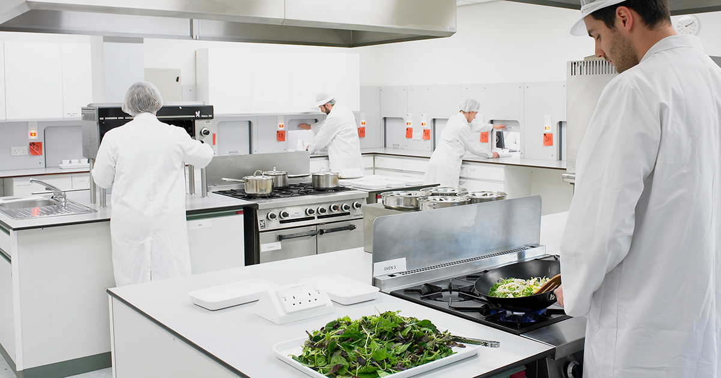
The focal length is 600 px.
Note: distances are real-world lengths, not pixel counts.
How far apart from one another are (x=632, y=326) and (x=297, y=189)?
344 centimetres

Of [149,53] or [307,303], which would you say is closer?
[307,303]

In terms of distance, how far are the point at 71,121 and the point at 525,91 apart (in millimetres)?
4799

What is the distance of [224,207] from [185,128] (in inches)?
27.5

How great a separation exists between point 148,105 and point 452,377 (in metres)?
2.70

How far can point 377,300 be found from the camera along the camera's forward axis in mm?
1901

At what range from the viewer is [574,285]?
1.38 m

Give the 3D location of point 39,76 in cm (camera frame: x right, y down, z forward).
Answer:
(-302, -105, 565)

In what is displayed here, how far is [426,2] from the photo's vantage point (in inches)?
83.7

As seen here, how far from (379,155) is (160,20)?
512 cm

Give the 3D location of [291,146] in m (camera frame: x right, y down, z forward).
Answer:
(-0.89, -0.55, 7.75)

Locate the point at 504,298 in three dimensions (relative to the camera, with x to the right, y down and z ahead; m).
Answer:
(0.39, 0.29, 1.61)

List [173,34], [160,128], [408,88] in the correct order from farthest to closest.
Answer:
1. [408,88]
2. [160,128]
3. [173,34]

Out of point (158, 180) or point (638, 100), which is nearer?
point (638, 100)

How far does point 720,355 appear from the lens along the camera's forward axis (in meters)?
1.37

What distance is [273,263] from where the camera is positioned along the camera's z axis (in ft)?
8.00

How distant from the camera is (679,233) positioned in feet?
4.19

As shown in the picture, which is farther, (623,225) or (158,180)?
(158,180)

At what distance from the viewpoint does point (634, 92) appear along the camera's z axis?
1.29 m

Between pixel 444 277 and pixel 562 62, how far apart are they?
4.80 m

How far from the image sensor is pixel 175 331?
5.47 ft

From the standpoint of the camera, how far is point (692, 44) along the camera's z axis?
4.46ft

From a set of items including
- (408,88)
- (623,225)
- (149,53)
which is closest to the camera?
(623,225)
